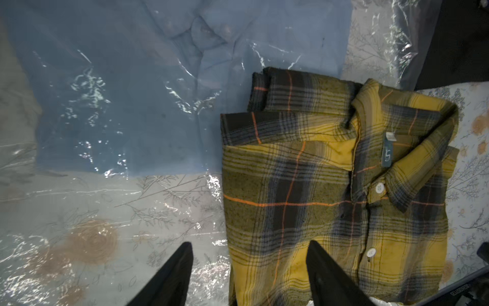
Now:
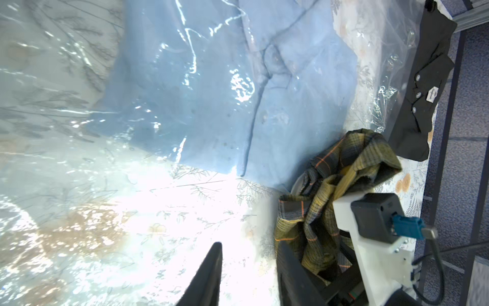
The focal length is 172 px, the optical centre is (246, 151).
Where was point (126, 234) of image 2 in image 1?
[118, 244]
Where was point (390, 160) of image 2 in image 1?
moved
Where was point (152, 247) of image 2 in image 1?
[143, 251]
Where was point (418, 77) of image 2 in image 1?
out of view
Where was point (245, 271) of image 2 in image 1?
hidden
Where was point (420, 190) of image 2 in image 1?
out of view
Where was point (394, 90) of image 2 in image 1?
out of view
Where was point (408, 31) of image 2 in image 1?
out of view
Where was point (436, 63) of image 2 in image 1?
out of view
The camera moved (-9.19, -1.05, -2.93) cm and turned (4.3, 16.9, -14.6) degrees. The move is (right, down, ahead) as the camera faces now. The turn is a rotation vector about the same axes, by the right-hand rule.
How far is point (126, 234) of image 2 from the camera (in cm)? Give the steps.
Same point in image 1: (118, 244)
Lens distortion: small, but non-square pixels can throw off triangulation
Estimated depth ≈ 15.4 cm
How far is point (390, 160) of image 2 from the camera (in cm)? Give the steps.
Same point in image 1: it moved, so can't triangulate
Estimated depth ≈ 18.7 cm
